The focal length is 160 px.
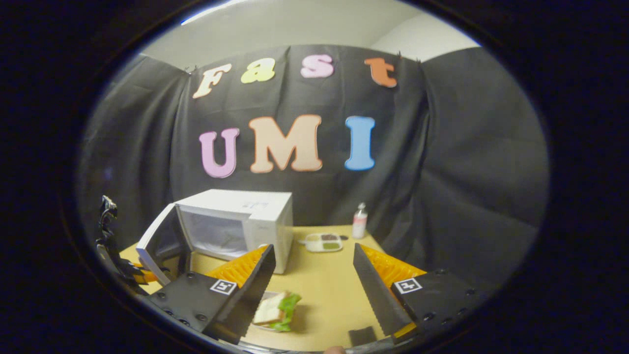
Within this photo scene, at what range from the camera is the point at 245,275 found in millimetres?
82

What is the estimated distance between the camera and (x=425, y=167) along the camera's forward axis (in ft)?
2.503

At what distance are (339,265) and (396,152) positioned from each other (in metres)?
0.685

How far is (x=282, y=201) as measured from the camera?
57.0 centimetres

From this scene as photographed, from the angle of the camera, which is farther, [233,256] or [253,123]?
[253,123]

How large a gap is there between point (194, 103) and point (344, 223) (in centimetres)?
129.4

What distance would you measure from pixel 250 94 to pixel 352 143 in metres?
0.648

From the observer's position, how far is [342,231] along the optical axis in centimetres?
76.8

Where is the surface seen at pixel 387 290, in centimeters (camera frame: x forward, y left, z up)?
(6.1, -4.2, -7.2)

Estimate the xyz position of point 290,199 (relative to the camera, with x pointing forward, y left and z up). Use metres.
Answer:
(0.649, 0.102, -0.093)

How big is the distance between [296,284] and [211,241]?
402 millimetres

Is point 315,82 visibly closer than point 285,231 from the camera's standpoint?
No

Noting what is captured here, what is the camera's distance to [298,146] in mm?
767

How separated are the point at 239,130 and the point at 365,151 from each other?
26.79 inches

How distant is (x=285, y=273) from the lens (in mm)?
445

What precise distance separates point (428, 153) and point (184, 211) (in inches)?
47.84

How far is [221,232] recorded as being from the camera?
1.958 feet

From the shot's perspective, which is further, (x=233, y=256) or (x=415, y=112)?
(x=415, y=112)

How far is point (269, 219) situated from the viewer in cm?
39.1

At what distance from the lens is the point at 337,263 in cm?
50.5

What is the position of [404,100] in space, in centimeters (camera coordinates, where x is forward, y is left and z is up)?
(69.5, -51.9, 52.4)
